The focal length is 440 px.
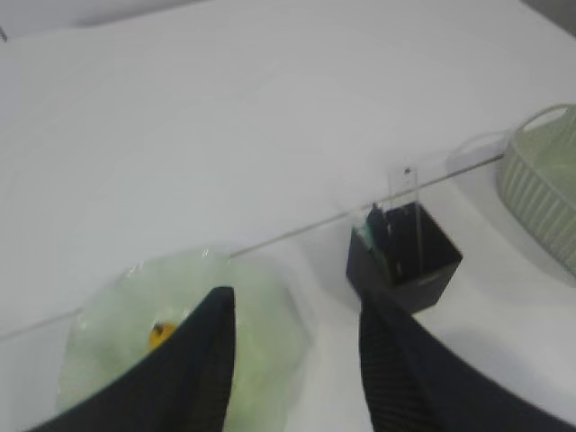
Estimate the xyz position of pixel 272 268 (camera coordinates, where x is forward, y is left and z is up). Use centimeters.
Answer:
(51.0, 1.9, -7.8)

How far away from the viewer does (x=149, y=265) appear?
1.503 feet

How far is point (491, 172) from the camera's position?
1.922 ft

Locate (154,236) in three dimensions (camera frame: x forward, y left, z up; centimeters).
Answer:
(54.2, 16.4, -4.3)

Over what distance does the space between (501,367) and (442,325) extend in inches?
2.54

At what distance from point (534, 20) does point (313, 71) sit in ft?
1.369

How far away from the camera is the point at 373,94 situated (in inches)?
27.04

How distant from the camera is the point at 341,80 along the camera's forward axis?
0.710 meters

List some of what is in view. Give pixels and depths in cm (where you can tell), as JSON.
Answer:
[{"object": "basket", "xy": [545, 175]}, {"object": "plate", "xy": [108, 307], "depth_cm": 44.0}]

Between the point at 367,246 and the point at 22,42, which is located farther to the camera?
the point at 22,42

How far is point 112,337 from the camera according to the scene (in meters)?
0.442

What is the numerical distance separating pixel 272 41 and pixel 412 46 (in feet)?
0.792

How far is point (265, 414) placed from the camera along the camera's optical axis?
416 mm

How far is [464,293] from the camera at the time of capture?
19.04 inches

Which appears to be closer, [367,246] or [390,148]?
[367,246]

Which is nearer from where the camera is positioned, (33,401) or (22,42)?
(33,401)

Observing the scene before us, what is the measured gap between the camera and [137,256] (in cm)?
52.5

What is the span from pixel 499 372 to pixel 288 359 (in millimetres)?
205
